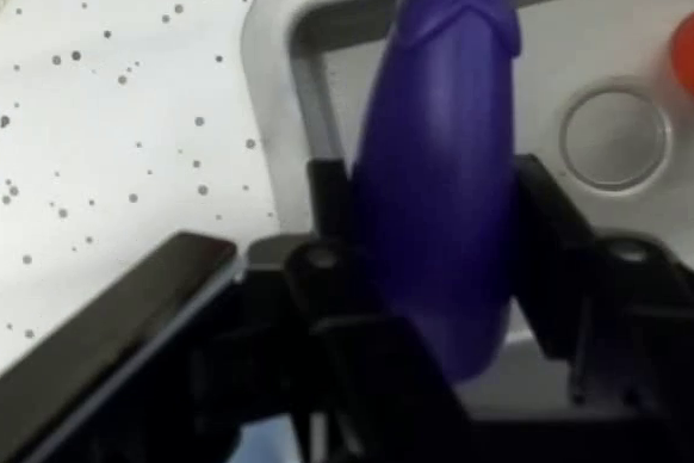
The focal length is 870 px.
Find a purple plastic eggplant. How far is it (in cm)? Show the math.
Position in the image: (439, 153)
Opposite edges: (360, 140), (513, 142)
Size in the image = √((513 - 360)² + (142 - 140)²) = 153 px
Real size ≈ 2.6 cm
Distance = focal length · real size / size in the image = 870 · 2.6 / 153 = 14.8 cm
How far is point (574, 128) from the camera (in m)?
0.331
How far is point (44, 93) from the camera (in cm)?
27.4
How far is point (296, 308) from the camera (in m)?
0.116
